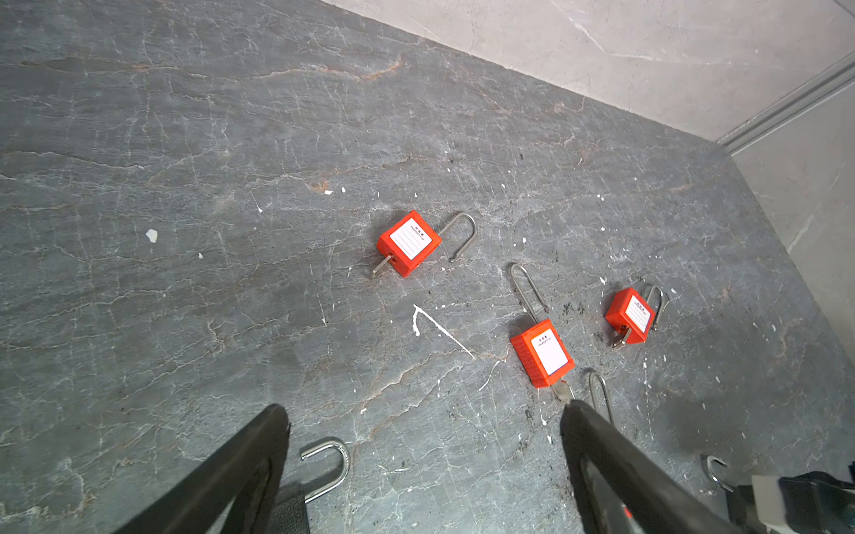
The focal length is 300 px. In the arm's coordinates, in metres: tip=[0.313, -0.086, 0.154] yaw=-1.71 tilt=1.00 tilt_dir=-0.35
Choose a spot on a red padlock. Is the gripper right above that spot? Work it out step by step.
Red padlock: at (630, 316)
Going straight down, the gripper lands at: (358, 428)
Gap right in the picture ≈ 0.278 m
Gap up in the picture ≈ 0.099 m
Picture right, in the arm's axes = (cos(yaw), sin(yaw)) = (cos(-1.71), sin(-1.71)) = (-0.139, -0.990)
Picture up, in the arm's axes = (-sin(yaw), cos(yaw)) = (0.990, -0.139)
Move = gap right · picture right + gap up · picture up = 0.278 · (-0.139, -0.990) + 0.099 · (0.990, -0.139) = (0.059, -0.289) m
New position = tip + move = (0.313, -0.086) + (0.059, -0.289) = (0.372, -0.375) m
Distance to move = √(0.059² + (-0.289)²) = 0.295 m
Lined up (within 0.02 m)? 0.295 ≥ 0.02, so no
